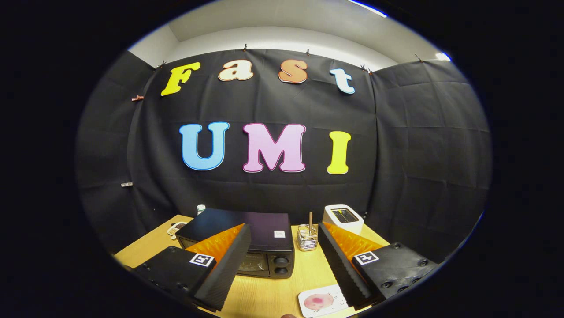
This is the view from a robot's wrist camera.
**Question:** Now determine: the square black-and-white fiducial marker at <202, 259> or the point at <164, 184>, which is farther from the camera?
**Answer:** point at <164, 184>

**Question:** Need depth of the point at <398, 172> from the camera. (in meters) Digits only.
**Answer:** 0.777

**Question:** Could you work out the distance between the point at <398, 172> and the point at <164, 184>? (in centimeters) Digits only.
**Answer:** 159.1

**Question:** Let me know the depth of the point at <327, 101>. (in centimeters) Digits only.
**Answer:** 85.4

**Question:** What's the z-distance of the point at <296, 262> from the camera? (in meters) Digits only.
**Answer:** 0.405

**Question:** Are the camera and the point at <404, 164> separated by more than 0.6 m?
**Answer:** Yes.

